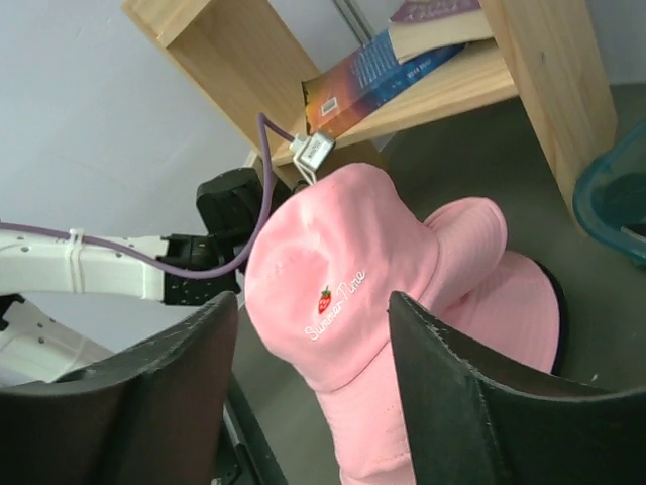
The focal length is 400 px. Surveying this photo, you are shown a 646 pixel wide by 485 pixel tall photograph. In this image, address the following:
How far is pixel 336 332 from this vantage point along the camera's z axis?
0.24 meters

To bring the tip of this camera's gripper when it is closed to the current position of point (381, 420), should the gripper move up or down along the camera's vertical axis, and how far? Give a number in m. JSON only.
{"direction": "down", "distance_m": 0.083}

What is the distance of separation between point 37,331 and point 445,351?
0.50 m

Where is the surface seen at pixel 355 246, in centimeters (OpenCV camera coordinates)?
(2.0, 0.0, 24.7)

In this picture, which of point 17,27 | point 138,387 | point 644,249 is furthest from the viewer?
point 17,27

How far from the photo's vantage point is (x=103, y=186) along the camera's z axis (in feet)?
2.38

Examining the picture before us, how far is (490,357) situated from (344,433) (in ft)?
0.63

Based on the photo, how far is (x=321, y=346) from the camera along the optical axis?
0.821ft

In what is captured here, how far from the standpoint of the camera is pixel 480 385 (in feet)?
0.22

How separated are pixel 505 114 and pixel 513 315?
0.50 meters

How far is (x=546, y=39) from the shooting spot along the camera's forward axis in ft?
1.13

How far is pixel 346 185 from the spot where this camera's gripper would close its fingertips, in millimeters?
137

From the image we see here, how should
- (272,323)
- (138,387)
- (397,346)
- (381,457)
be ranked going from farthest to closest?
(272,323) → (381,457) → (397,346) → (138,387)

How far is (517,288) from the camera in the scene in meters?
0.31

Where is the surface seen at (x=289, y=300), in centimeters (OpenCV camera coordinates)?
(-2.3, 3.7, 26.8)

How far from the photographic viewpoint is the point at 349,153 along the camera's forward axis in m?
0.73

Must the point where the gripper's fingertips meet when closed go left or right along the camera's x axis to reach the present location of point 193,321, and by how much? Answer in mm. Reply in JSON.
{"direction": "left", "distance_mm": 32}

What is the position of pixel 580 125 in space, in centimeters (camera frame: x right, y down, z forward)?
(26.4, -12.3, 40.1)

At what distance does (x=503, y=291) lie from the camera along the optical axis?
11.92 inches

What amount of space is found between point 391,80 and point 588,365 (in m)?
0.36

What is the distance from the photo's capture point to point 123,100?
2.308 feet

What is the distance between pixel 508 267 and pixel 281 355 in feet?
0.63

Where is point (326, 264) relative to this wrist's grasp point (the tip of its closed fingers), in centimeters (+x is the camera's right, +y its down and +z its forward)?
(0.6, -0.8, 11.3)

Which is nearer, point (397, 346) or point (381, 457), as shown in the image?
point (397, 346)

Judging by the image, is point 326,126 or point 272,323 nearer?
point 272,323

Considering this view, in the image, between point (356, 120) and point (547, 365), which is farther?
point (356, 120)

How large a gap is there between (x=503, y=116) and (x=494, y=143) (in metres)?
0.07
